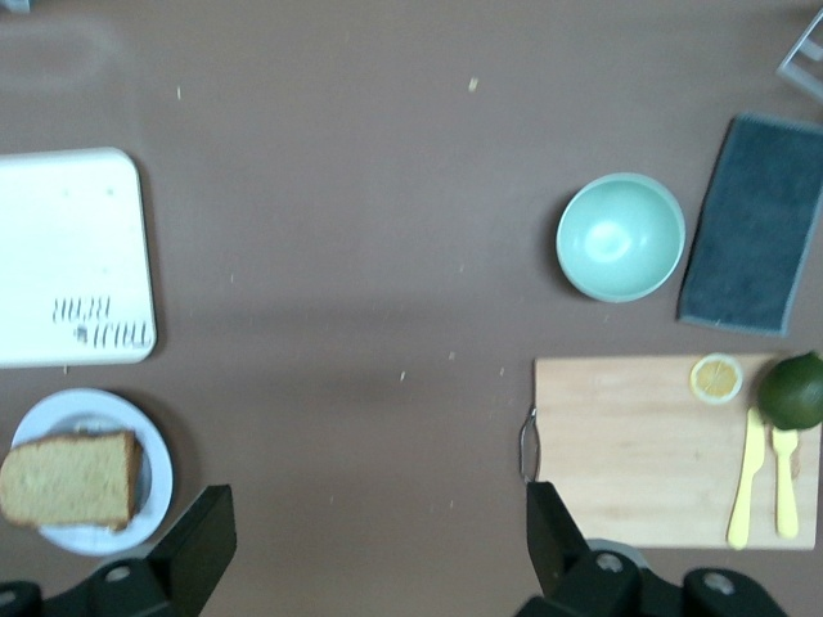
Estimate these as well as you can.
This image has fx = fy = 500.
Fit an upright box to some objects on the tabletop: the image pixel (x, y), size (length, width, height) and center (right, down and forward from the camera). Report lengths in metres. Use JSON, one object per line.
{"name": "mint green bowl", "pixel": [621, 237], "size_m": [0.136, 0.128, 0.049], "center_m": [0.231, -0.078, 0.560]}

